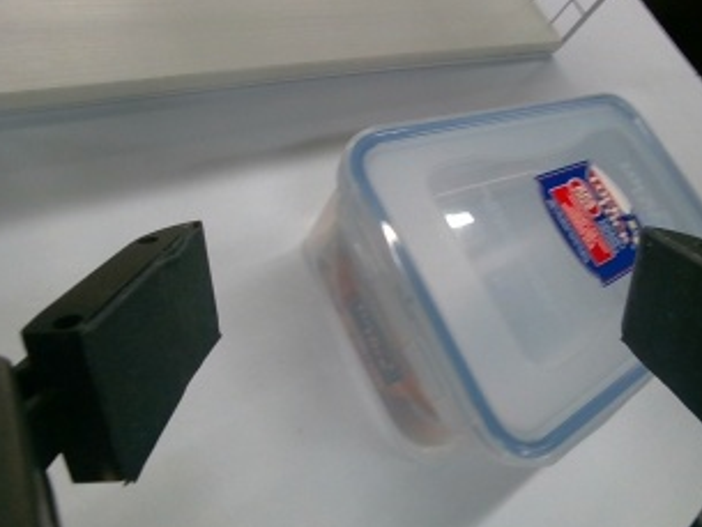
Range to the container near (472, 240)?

Depth: 17.3 centimeters.

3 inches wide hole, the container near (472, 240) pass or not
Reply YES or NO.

NO

